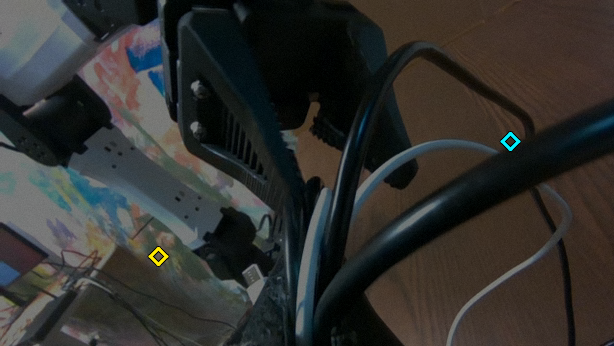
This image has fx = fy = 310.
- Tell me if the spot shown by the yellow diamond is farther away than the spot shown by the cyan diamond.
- Yes
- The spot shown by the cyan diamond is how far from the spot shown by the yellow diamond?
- About 151.5cm
